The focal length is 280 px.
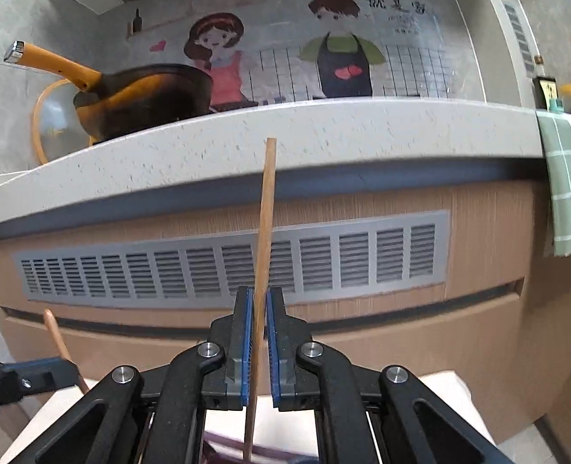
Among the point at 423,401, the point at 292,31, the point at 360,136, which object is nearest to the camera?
the point at 423,401

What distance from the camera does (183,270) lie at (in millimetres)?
271

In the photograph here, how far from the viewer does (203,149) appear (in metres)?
0.22

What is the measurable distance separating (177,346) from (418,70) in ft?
3.15

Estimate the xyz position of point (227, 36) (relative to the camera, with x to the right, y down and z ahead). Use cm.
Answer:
(-16.5, -61.1, 69.4)

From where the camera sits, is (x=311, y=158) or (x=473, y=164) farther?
(x=473, y=164)

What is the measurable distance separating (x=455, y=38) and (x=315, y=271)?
39.79 inches

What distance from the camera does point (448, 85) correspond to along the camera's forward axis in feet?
2.35

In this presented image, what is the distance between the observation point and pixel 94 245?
0.27 m

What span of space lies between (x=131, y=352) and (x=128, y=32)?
1.00 metres

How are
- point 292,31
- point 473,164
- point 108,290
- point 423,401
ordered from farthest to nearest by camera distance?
1. point 292,31
2. point 108,290
3. point 473,164
4. point 423,401

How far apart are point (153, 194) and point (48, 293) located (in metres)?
0.25

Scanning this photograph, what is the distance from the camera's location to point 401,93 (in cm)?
73.3

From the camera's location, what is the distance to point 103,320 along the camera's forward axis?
0.29 m

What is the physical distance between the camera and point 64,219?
0.858 feet

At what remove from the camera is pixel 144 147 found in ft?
0.71

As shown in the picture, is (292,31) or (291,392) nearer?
(291,392)

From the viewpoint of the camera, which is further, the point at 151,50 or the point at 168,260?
the point at 151,50

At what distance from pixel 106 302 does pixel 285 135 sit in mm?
285

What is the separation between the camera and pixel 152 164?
0.22m

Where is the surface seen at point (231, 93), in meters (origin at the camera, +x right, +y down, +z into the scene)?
(-0.155, -0.414, 0.746)

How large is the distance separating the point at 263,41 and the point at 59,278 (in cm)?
81.1

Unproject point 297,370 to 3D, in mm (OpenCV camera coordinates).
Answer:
(4, 42, 78)
